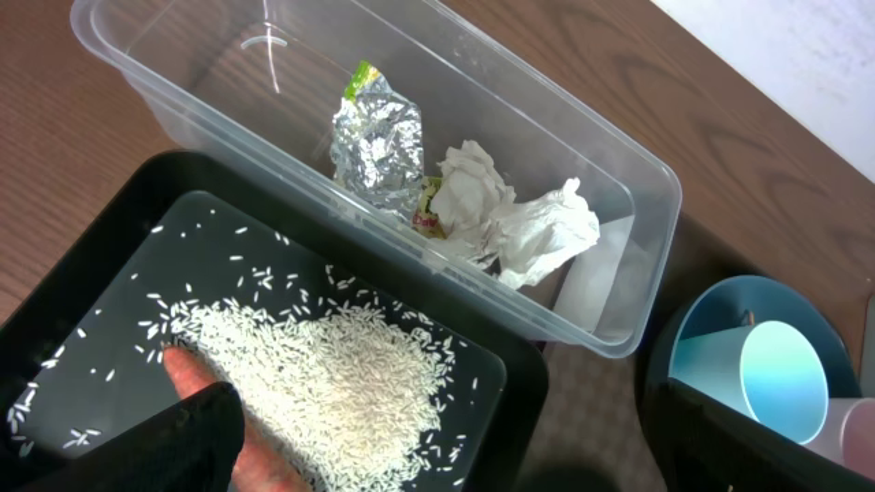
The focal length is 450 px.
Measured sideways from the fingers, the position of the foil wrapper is 1.6 inches left.
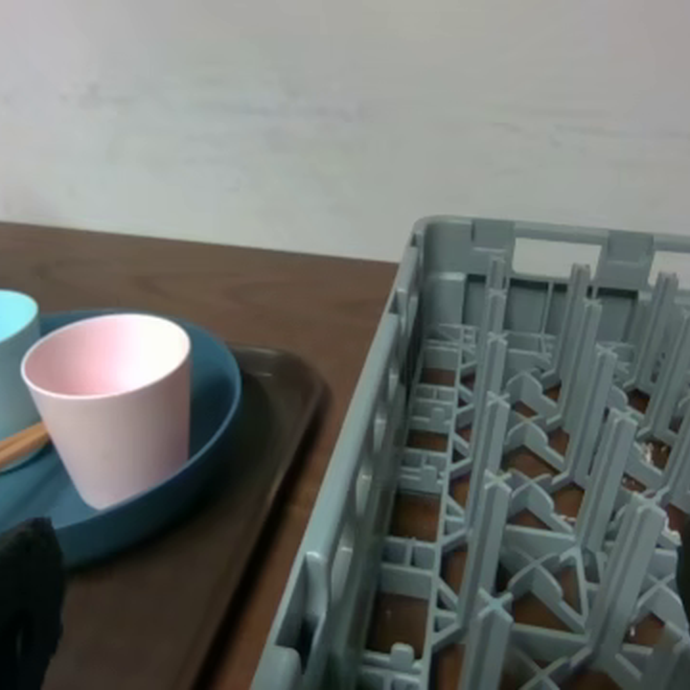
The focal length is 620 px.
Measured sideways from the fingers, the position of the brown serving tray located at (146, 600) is 3.8 inches left.
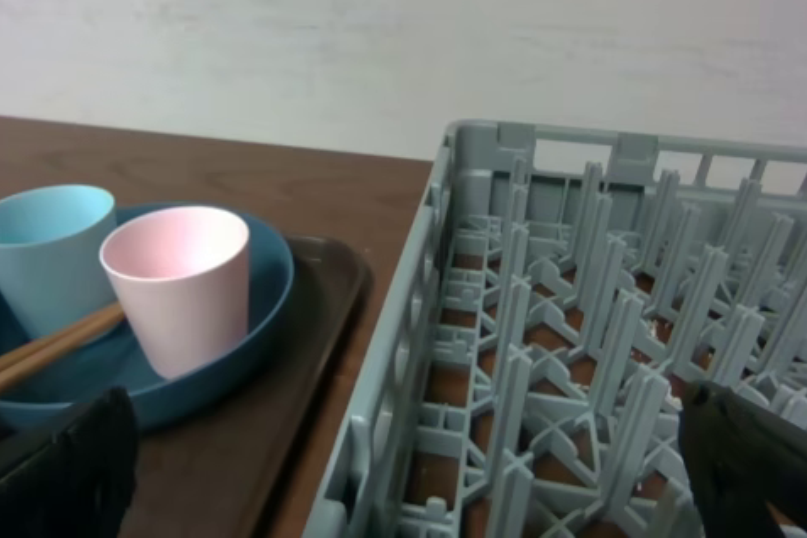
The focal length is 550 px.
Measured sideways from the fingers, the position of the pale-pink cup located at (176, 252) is 5.2 inches left.
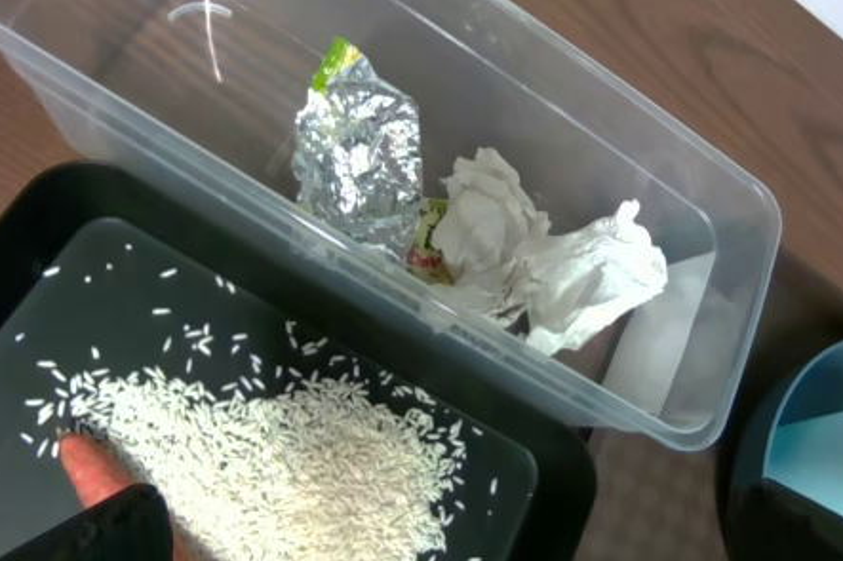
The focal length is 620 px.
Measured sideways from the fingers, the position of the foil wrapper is 1.6 inches left.
